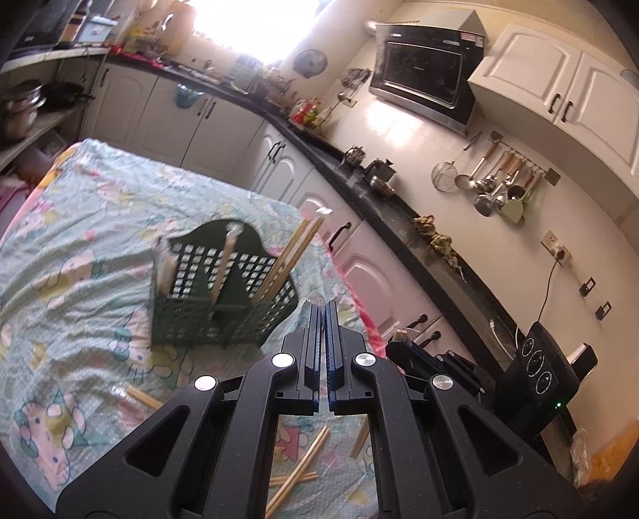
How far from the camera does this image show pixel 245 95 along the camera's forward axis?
1.59m

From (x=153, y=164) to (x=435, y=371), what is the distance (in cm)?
72.7

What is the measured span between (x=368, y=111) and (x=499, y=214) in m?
1.23

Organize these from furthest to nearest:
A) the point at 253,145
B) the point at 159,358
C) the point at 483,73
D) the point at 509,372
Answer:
the point at 253,145 → the point at 483,73 → the point at 159,358 → the point at 509,372

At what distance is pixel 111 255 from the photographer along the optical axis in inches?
10.85

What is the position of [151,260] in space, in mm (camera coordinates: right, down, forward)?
(-269, 9, 330)

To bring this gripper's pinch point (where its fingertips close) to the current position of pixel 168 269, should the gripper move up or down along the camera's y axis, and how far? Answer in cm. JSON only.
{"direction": "up", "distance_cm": 2.4}

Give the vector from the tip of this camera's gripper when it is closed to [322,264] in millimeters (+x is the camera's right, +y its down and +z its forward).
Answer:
(11, -9, 521)

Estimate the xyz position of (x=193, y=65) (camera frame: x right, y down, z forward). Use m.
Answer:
(-1.021, -1.534, 1.355)

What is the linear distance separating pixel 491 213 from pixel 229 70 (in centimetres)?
213.7

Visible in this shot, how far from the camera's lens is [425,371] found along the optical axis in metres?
0.16

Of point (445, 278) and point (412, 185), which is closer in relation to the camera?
point (445, 278)

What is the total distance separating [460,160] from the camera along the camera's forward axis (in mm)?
1067

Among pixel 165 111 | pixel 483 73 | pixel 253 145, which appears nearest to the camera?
pixel 483 73

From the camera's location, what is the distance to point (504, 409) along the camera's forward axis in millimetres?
132

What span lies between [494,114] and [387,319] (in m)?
1.12

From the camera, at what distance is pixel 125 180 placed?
40.7cm

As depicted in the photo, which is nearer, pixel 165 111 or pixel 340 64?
pixel 165 111

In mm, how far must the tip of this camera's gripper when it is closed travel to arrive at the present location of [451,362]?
148

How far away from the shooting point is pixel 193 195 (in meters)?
0.53

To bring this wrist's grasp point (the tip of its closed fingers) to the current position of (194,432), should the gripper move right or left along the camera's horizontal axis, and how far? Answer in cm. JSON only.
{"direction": "left", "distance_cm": 3.2}

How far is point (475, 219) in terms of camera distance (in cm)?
99.5

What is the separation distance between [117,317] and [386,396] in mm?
329

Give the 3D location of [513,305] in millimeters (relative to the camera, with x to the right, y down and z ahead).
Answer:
(848, 222, 807)

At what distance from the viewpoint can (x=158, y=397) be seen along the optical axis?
0.20m

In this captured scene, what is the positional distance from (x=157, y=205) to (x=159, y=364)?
0.34 metres

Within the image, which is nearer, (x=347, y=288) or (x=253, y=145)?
(x=347, y=288)
